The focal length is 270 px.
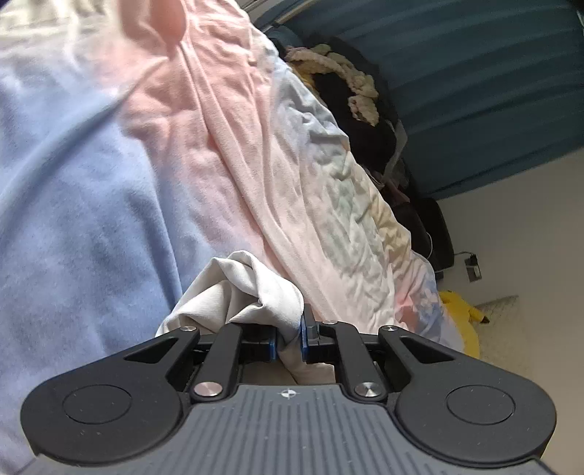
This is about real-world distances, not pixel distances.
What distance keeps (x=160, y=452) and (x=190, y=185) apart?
6.88 inches

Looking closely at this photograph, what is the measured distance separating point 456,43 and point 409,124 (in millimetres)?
614

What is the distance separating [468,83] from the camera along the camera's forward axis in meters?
1.112

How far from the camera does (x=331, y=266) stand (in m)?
0.348

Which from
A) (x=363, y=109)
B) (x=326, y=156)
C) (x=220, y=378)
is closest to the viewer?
(x=220, y=378)

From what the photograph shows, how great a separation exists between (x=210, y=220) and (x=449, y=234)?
1.902 m

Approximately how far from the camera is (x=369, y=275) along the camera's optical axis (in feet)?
1.526

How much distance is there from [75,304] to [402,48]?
5.298 ft

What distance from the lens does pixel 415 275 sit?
2.175ft

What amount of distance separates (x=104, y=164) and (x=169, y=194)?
51mm

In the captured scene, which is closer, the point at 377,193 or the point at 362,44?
the point at 377,193

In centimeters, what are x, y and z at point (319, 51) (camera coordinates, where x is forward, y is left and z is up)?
(105.0, -14.4, 90.8)

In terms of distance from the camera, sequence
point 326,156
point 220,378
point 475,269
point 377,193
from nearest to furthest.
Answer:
1. point 220,378
2. point 326,156
3. point 377,193
4. point 475,269

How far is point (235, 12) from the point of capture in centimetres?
27.9

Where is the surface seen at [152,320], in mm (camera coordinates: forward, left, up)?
(130, 73, -41)

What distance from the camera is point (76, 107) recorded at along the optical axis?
0.111m

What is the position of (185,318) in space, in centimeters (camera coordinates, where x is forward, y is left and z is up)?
(11.7, 4.7, -3.4)

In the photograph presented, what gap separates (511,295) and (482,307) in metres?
0.243

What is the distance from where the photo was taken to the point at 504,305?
3.656ft

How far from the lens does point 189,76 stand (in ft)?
0.646

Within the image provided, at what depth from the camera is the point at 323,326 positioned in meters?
0.107

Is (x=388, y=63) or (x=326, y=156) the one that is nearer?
(x=326, y=156)

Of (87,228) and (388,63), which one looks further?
(388,63)
